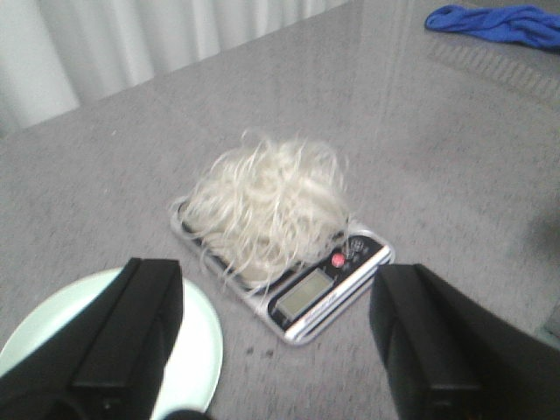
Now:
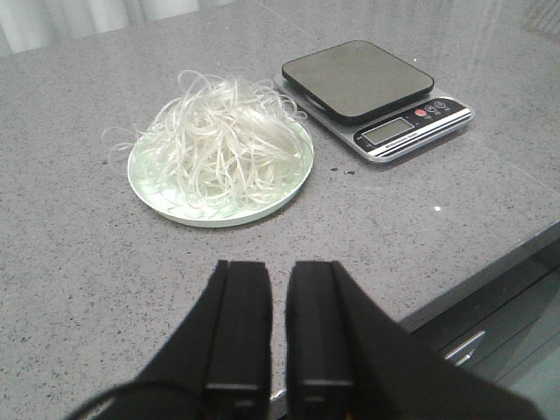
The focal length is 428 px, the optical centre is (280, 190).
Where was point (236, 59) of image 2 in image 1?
[127, 181]
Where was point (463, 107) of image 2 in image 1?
[382, 245]
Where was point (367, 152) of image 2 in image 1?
[284, 332]
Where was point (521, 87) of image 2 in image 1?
[436, 194]
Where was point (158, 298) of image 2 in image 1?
out of view
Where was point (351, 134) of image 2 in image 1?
[264, 302]
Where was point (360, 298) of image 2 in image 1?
on the gripper
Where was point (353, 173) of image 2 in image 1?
[271, 355]
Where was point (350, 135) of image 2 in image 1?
[263, 303]
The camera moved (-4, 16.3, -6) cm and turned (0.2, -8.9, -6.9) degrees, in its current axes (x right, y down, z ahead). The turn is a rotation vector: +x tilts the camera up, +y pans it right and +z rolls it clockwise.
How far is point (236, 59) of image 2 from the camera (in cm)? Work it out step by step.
Match in image 1: (127, 181)
Lens distortion: small
Without the rotation = (127, 181) rotated by (-0.2, 8.9, 6.9) degrees = (200, 169)
Disparity in y = 169 − 59 = 110 px
Pixels from centre = 169 − 190 = -21 px
Depth = (focal length × move down − pixels from centre × move ahead) ÷ disparity = (428 × 16.3 − (-21) × (-6)) ÷ 110 = (6976.4 − 126) ÷ 110 = 6850.4 ÷ 110 = 62.3 cm
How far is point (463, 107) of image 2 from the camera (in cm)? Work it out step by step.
Match in image 1: (382, 245)
Lens distortion: small
Without the rotation = (382, 245) rotated by (-0.2, 8.9, 6.9) degrees = (447, 266)
Disparity in y = 266 − 107 = 159 px
Pixels from centre = 266 − 190 = 76 px
Depth = (focal length × move down − pixels from centre × move ahead) ÷ disparity = (428 × 16.3 − 76 × (-6)) ÷ 159 = (6976.4 − (-456)) ÷ 159 = 7432.4 ÷ 159 = 46.7 cm
